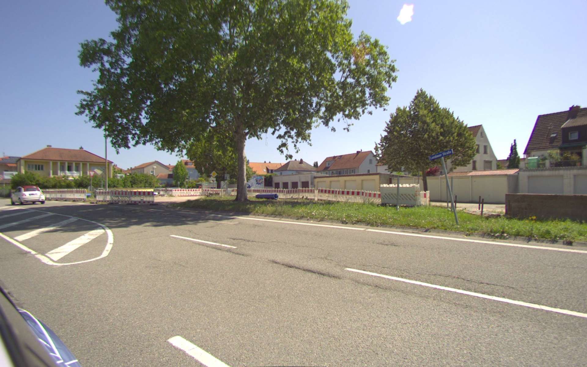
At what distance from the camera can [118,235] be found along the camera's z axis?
9320mm

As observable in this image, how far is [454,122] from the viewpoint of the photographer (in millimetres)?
20666

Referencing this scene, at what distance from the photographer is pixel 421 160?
22.9m

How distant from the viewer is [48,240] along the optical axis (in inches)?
344

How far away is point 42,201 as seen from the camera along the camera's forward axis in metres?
24.1

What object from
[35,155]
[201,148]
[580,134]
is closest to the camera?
[201,148]

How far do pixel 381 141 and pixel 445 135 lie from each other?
4.86 meters

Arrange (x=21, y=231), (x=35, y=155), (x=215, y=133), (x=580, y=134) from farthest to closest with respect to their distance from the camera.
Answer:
1. (x=35, y=155)
2. (x=580, y=134)
3. (x=215, y=133)
4. (x=21, y=231)

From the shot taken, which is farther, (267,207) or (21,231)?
(267,207)

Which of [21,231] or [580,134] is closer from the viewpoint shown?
[21,231]

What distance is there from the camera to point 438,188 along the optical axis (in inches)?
1176

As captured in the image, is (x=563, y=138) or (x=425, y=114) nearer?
(x=425, y=114)

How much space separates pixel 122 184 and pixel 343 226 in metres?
49.9

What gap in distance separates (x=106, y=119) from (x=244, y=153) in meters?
9.12

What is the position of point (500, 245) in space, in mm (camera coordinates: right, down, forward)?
(4586, 1322, 6604)

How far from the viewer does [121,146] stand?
2071 cm

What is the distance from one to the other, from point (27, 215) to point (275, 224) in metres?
15.1

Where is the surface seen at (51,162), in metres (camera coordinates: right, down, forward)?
(-46.71, -3.79, 59.91)

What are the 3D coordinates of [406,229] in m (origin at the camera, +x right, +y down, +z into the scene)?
(3.50, 1.36, 9.08)

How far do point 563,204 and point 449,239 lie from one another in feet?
17.0

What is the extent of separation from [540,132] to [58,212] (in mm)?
54595

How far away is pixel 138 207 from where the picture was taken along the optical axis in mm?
21319

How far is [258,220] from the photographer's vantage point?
12140mm
